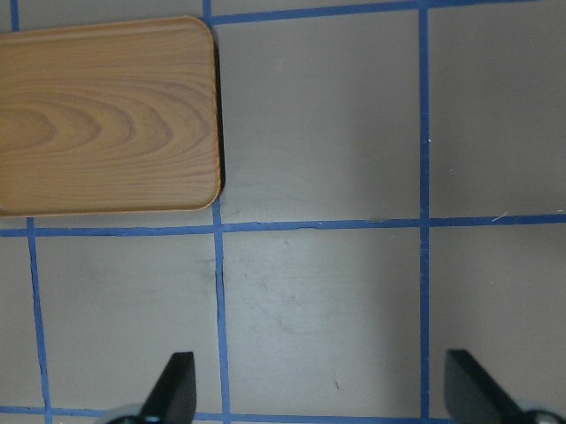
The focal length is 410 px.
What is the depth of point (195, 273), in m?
0.500
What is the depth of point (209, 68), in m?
0.472
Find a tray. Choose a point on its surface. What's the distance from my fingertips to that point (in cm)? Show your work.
Where the fingertips would meet: pixel (317, 360), depth ≈ 16.0 cm
Tray: pixel (109, 125), depth ≈ 49.2 cm
Forward = object depth − fingertip depth = 49.2 − 16.0 = 33.2 cm
Right of the fingertips ≈ -22.6 cm
Down from the fingertips ≈ -16.1 cm
Distance = √(forward² + right² + down²) = √(33.2² + (-22.6)² + (-16.1)²) = 43.3 cm
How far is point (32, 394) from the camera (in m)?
0.538
